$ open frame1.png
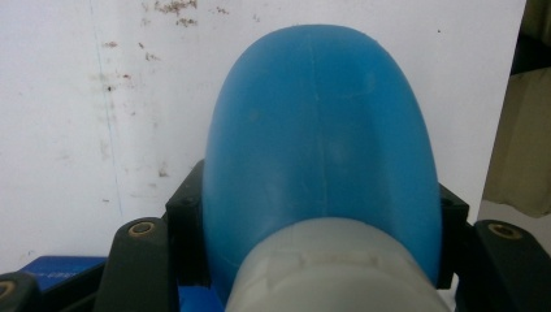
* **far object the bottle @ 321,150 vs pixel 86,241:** pixel 86,241
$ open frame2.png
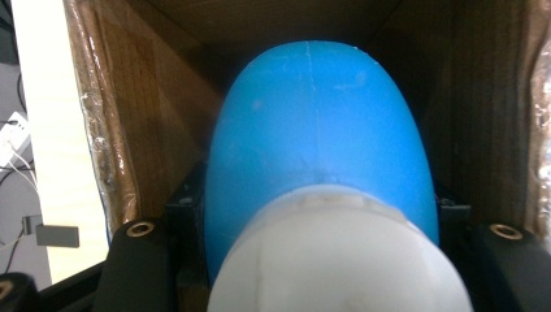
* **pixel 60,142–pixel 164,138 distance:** 0.242 metres
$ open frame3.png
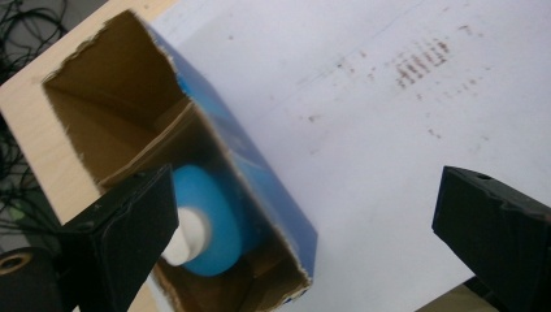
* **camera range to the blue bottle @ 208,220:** 0.180 metres
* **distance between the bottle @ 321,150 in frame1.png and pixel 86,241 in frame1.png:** 0.268 metres
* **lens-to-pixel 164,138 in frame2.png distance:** 0.091 metres
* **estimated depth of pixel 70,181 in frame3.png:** 0.417 metres
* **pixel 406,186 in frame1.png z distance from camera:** 0.070 metres
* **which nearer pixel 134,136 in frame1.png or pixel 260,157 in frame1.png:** pixel 260,157 in frame1.png
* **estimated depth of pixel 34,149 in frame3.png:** 0.430 metres
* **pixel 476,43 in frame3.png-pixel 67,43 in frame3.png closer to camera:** pixel 476,43 in frame3.png
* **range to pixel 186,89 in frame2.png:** 0.110 metres
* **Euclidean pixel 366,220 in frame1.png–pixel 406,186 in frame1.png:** 0.014 metres
